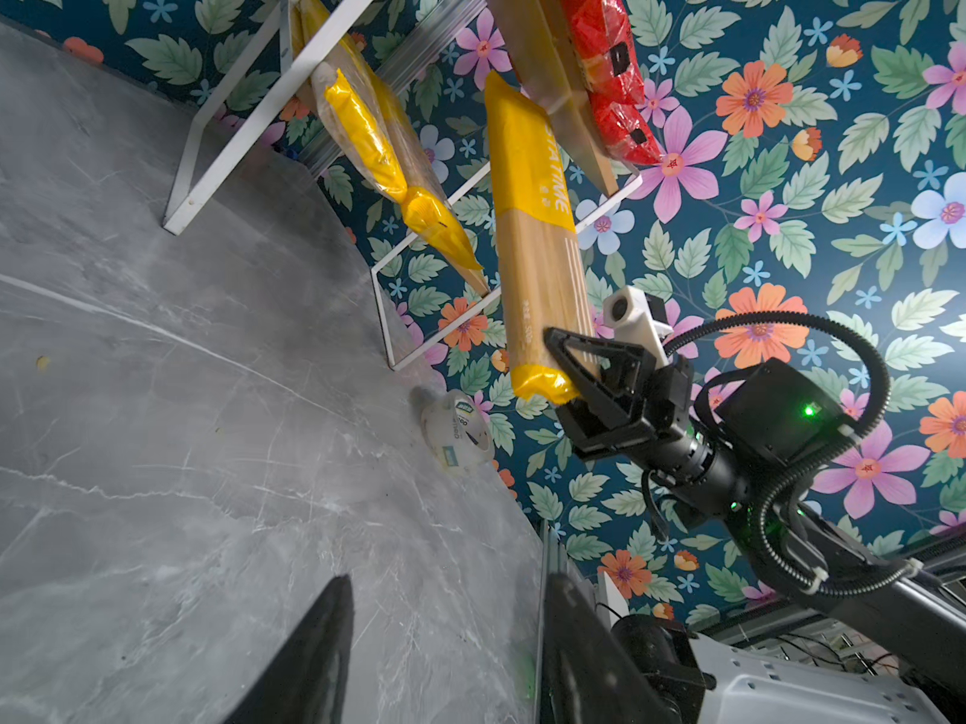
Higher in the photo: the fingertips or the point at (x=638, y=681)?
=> The fingertips
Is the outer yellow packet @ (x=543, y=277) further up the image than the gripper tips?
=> Yes
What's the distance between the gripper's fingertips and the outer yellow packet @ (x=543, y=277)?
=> About 27.1 cm
